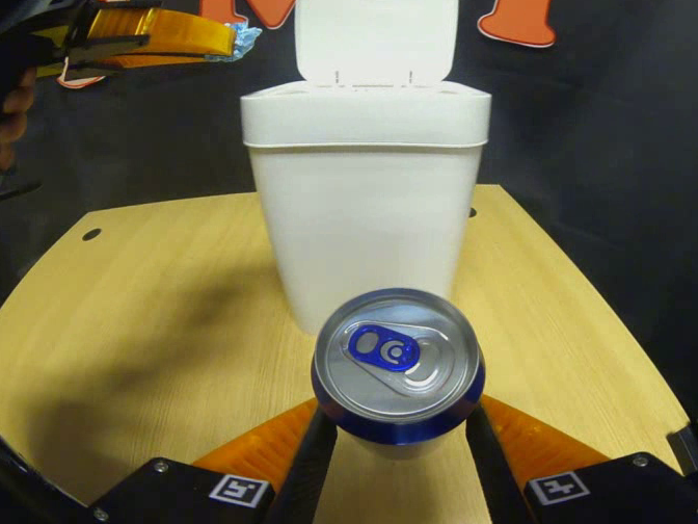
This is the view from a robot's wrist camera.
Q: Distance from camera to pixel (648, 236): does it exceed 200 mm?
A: yes
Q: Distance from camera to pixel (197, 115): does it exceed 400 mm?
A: yes
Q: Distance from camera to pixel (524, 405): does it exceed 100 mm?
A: yes
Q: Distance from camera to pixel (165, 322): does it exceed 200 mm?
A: yes
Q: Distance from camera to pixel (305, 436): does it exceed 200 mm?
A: no
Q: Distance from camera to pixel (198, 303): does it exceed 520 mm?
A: no
